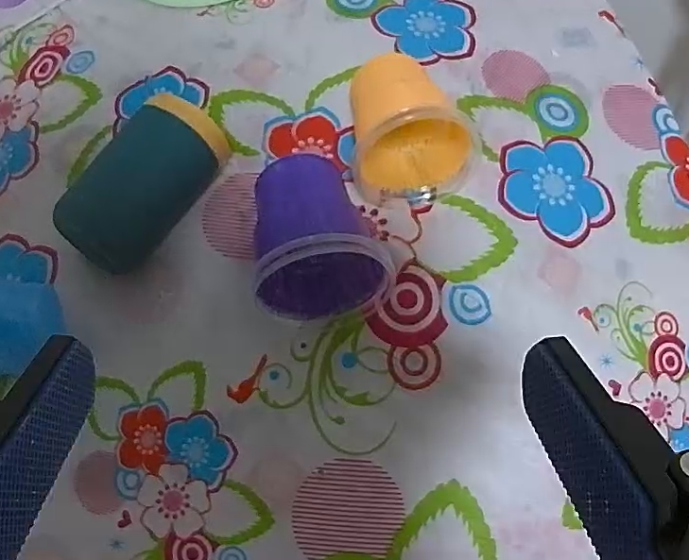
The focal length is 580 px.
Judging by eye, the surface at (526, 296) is three hundred thirty-five millimetres from the camera.
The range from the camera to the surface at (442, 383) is three hundred seventeen millimetres.
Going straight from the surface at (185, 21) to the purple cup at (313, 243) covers two hundred ninety-four millimetres.
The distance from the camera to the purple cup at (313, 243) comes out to two hundred seventy-three millimetres.
